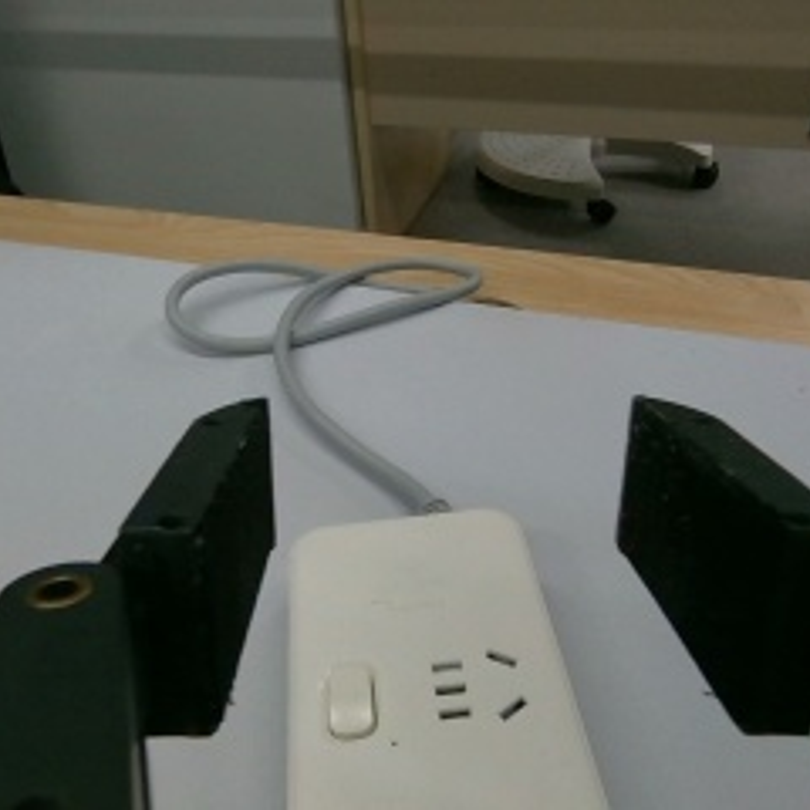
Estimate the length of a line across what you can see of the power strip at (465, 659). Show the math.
Actual size ≈ 7.0 cm
Opposite edges: (291, 659), (561, 659)
Size in the image = 561 - 291 = 270 px
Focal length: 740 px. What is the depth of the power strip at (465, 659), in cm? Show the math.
Depth = focal length · actual size / size in the image = 740 · 7.0 / 270 = 19.2 cm
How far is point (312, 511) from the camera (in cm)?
26.8
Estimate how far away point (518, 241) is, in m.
1.69
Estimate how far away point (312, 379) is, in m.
0.33
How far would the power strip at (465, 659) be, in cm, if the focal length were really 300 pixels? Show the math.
Depth = focal length · actual size / size in the image = 300 · 7.0 / 270 = 7.8 cm
